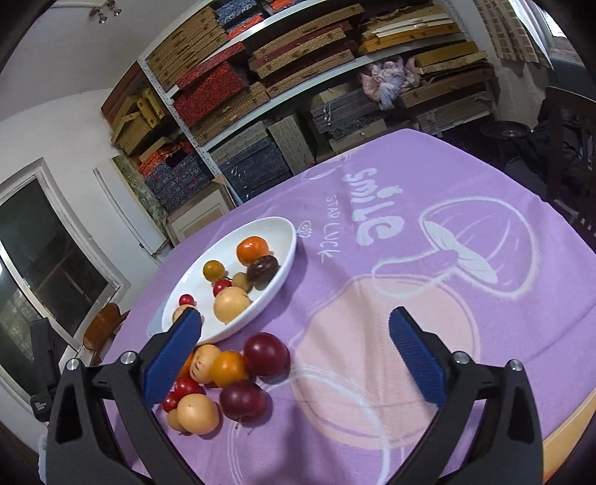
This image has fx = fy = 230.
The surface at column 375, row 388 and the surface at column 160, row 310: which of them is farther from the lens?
Comparing the surface at column 375, row 388 with the surface at column 160, row 310, the object at greater depth is the surface at column 160, row 310.

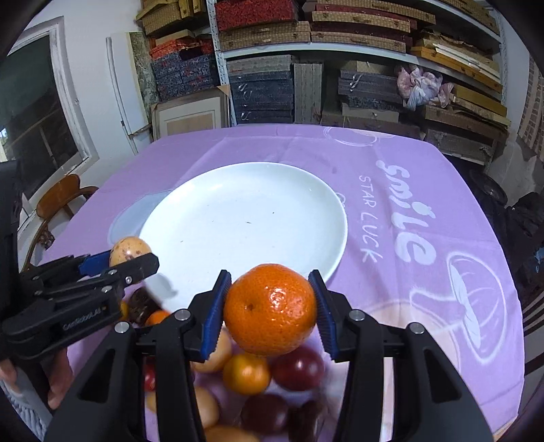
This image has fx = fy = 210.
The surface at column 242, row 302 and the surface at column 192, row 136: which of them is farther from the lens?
Comparing the surface at column 242, row 302 with the surface at column 192, row 136, the object at greater depth is the surface at column 192, row 136.

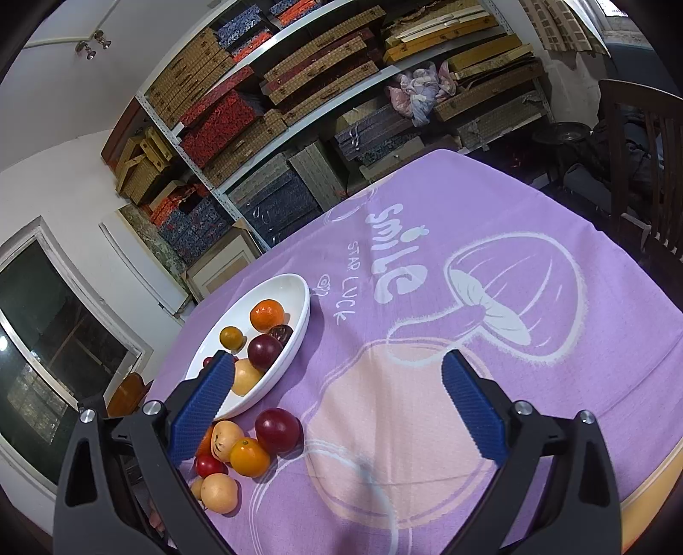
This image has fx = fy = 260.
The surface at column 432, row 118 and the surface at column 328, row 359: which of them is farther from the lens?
Comparing the surface at column 432, row 118 with the surface at column 328, row 359, the object at greater depth is the surface at column 432, row 118.

